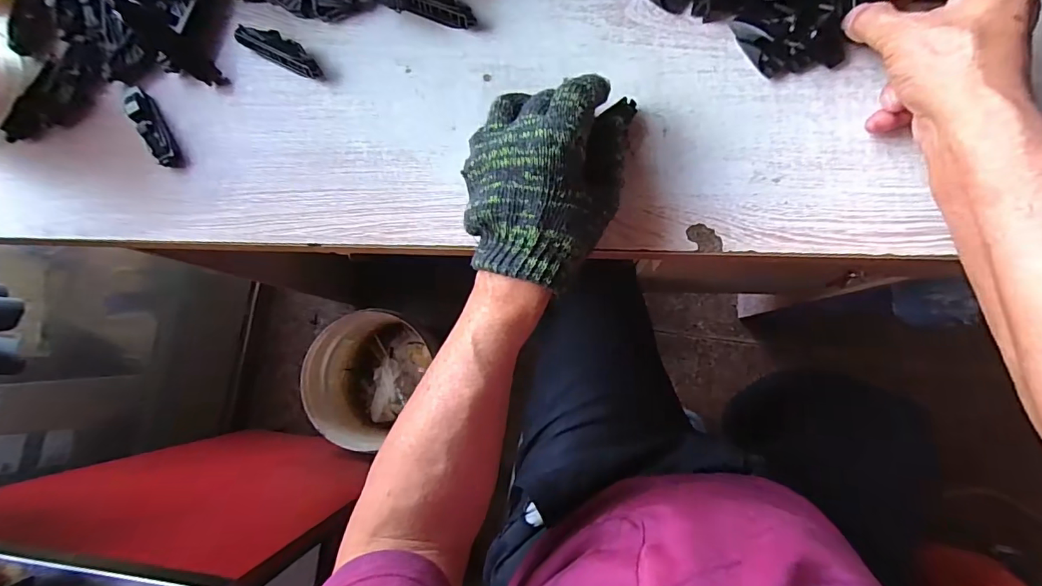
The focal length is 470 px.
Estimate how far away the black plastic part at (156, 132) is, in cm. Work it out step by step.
Opposite edges: (127, 86), (179, 167)
Physical size: about 7.9 cm
Size in the image = sqrt((179 - 127)^2 + (167 - 86)^2) = 96 px
Depth = focal length * physical size / size in the image = 470 * 7.9 / 96 = 38.7 cm
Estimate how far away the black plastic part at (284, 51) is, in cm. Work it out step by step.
Opposite edges: (237, 26), (323, 73)
Physical size: about 8.0 cm
Size in the image = sqrt((323 - 237)^2 + (73 - 26)^2) = 98 px
Depth = focal length * physical size / size in the image = 470 * 8.0 / 98 = 38.4 cm
